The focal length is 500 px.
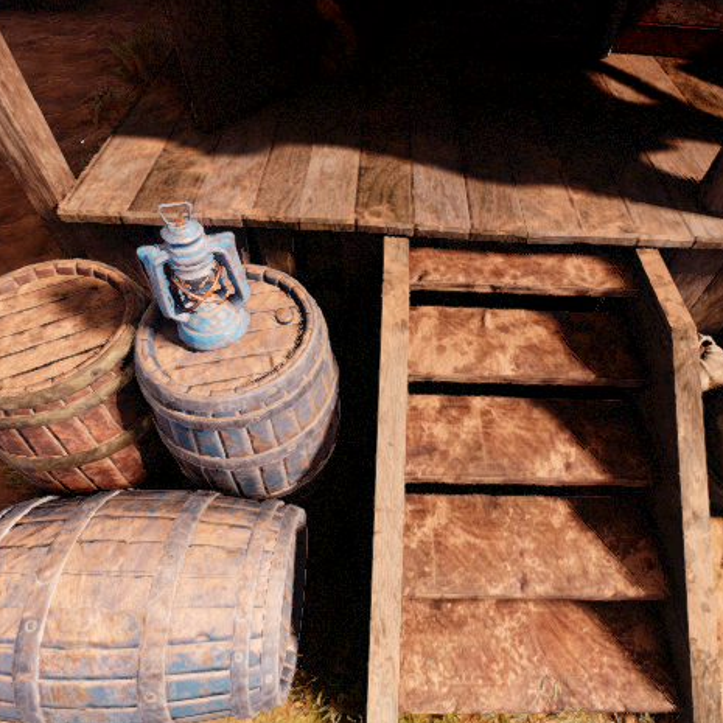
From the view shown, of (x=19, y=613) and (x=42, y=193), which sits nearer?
(x=19, y=613)

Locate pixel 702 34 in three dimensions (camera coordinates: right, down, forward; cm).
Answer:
(235, -225, 299)

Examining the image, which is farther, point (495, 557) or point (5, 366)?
point (495, 557)

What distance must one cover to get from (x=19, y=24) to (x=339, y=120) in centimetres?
482

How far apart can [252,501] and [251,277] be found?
83 cm

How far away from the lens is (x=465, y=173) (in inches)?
91.7

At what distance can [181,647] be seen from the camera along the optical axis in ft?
5.22

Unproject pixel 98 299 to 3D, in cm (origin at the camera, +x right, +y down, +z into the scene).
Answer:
(-93, -24, 188)

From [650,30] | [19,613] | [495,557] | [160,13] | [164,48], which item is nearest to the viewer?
[19,613]

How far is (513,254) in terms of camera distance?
2.21m

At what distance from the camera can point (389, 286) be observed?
1.99 metres

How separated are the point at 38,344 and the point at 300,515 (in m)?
1.08

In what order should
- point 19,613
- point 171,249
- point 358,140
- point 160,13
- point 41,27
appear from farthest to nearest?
1. point 160,13
2. point 41,27
3. point 358,140
4. point 19,613
5. point 171,249

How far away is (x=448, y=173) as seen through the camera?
2323 millimetres

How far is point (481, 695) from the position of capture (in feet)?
6.18

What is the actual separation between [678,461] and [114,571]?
1.96 meters

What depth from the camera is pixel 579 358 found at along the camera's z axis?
6.86 feet

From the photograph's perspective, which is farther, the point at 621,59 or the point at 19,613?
the point at 621,59

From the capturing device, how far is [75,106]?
4.37 meters

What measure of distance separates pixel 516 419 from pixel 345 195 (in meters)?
1.25

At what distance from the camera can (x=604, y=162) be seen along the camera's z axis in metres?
2.37

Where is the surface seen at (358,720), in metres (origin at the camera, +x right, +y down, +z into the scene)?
(0.00, 1.28, 1.96)

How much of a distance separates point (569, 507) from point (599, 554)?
0.20m
